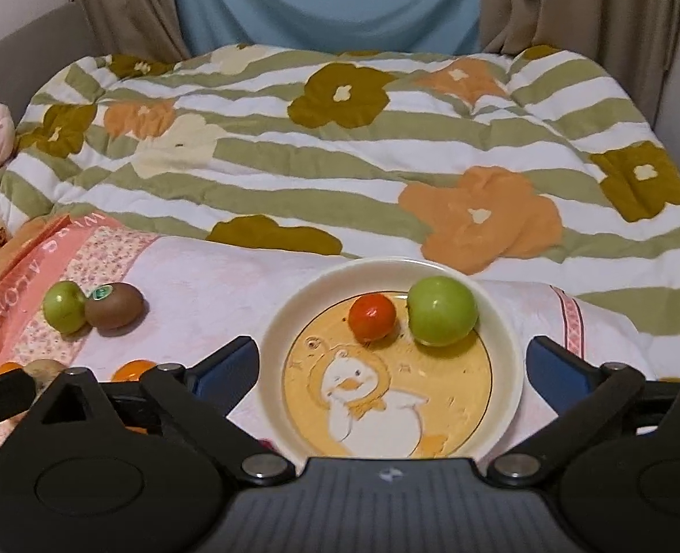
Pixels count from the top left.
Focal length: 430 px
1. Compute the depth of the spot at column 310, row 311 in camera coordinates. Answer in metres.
0.362 m.
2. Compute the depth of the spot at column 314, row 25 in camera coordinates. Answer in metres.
1.335 m.
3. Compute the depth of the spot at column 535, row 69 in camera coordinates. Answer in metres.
0.928 m.
